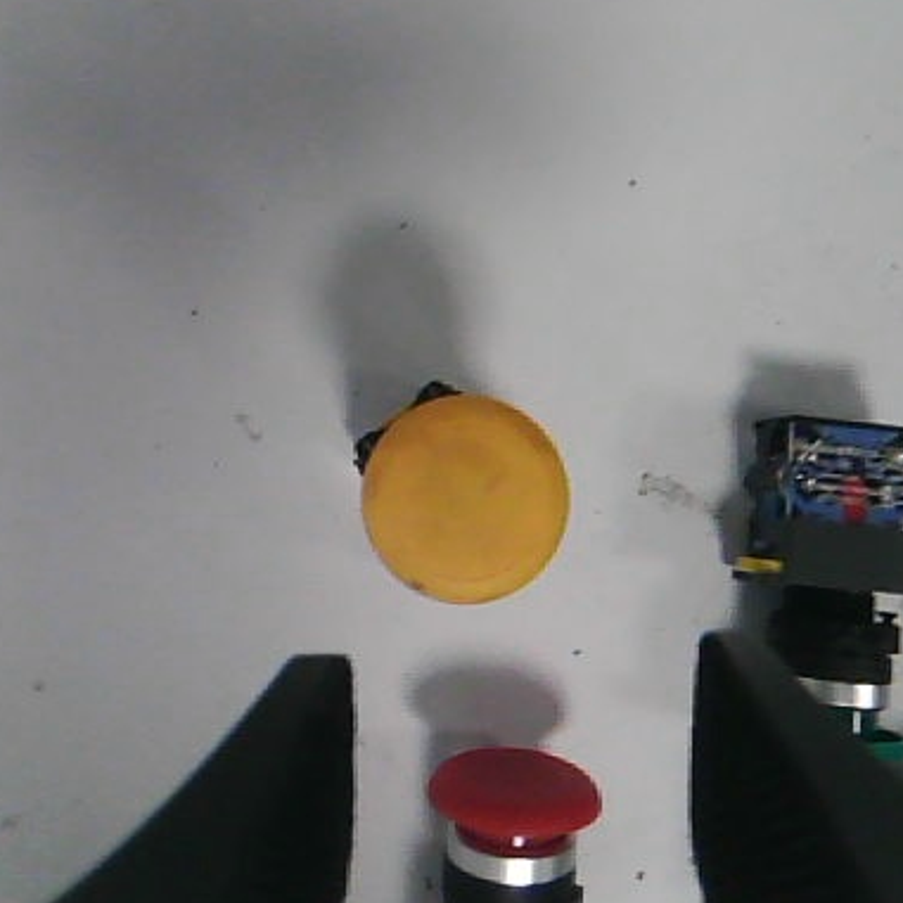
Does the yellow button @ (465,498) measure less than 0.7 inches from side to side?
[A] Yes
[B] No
[B] No
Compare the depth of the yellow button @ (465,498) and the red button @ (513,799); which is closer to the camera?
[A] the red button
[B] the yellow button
[B] the yellow button
